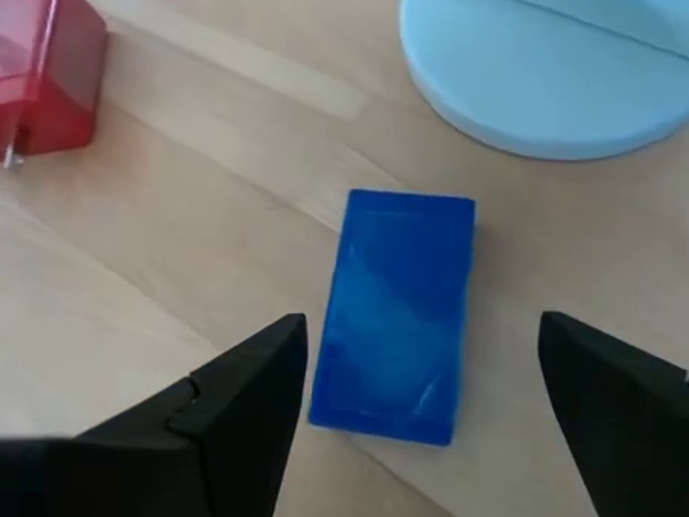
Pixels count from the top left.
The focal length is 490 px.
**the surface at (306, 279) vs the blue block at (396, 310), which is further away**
the surface at (306, 279)

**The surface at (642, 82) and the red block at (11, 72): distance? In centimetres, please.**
19.4 cm

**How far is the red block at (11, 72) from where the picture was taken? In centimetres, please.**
16.6 cm

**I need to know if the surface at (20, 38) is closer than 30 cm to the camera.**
yes

